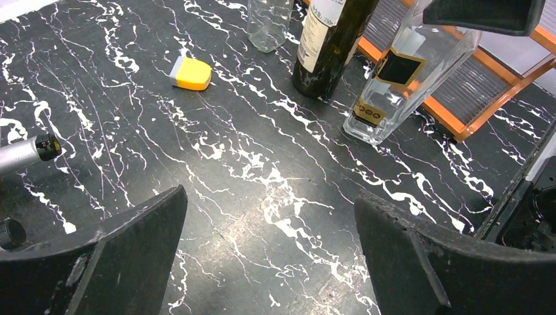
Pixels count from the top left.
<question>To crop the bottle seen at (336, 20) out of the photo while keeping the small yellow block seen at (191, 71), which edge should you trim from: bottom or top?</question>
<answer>top</answer>
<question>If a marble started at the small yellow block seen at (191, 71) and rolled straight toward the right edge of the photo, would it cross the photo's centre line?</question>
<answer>yes</answer>
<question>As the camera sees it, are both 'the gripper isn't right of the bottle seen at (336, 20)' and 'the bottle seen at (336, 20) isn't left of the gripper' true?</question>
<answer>yes</answer>
